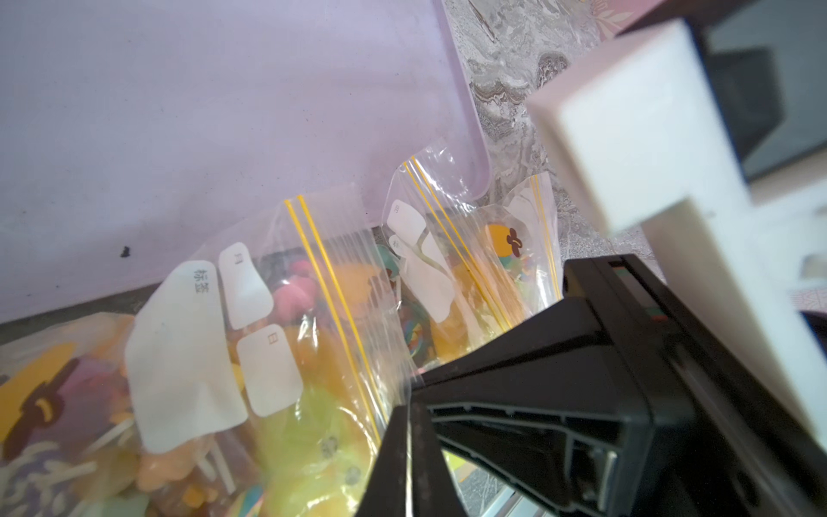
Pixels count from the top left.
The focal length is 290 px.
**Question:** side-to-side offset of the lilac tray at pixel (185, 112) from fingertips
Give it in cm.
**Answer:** left by 12.1

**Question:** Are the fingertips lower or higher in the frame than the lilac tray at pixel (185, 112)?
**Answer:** lower

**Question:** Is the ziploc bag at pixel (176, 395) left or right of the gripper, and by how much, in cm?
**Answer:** left by 7.4

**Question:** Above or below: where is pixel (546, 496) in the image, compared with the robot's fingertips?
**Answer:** below

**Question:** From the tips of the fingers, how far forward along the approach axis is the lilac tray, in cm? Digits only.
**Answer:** 11.0

